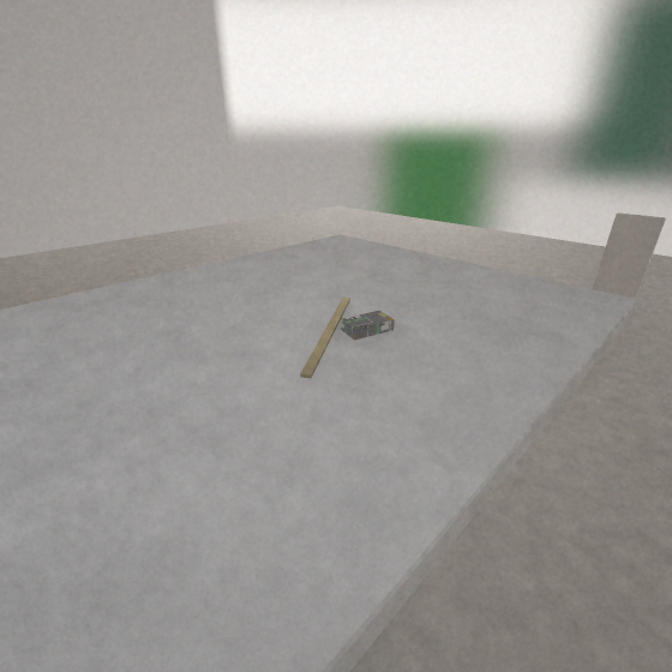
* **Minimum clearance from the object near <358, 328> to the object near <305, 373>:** 0.007 m
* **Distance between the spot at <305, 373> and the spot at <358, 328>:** 0.106 m
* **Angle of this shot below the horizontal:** 27 deg
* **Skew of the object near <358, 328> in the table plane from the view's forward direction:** 62 deg
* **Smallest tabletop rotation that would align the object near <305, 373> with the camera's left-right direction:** 78 deg
